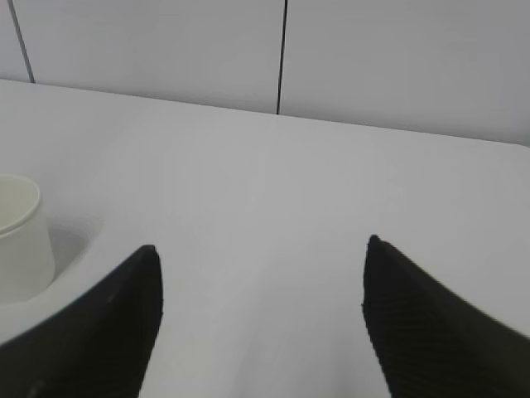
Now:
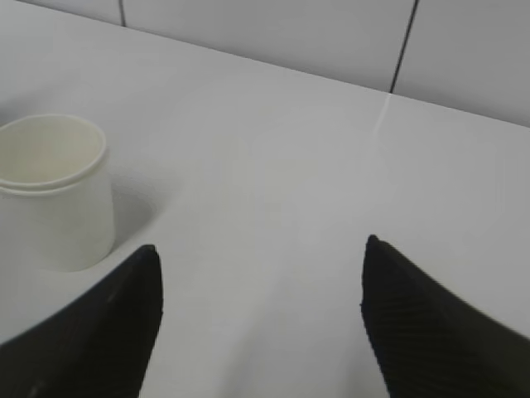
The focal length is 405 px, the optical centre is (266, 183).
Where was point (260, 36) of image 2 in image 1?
[160, 78]
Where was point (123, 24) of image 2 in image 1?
[29, 78]
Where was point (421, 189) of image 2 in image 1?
[302, 189]
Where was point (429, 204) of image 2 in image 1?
[307, 199]
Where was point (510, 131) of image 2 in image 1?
[367, 134]
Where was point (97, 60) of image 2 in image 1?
[9, 116]
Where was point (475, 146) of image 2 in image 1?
[341, 149]
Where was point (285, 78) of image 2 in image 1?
[188, 111]
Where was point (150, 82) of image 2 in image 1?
[64, 130]
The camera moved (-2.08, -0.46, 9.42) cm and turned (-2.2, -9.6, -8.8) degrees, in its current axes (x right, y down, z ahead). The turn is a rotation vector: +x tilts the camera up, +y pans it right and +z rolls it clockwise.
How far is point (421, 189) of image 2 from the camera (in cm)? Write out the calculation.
In image 1: (302, 189)
Lens distortion: small
Without the rotation = (302, 189) rotated by (2.2, 9.6, 8.8) degrees = (372, 184)
Parallax in x = 372 − 421 = -49 px
Pixels from centre = 372 − 266 = 106 px
Depth = (focal length × move right − pixels from centre × move ahead) / parallax = (405 × (-2.08) − 106 × 9.42) / (-49) = (-842.4 − 998.52) / (-49) = -1840.92 / (-49) = 37.6 cm
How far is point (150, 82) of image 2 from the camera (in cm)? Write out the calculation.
In image 1: (64, 130)
Lens distortion: small
Without the rotation = (64, 130) rotated by (2.2, 9.6, 8.8) degrees = (152, 94)
Parallax in y = 94 − 82 = 12 px
Pixels from centre = 94 − 183 = -89 px
Depth = (focal length × move down − pixels from centre × move ahead) / parallax = (405 × (-0.46) − (-89) × 9.42) / 12 = (-186.3 − (-838.38)) / 12 = 652.08 / 12 = 54.3 cm
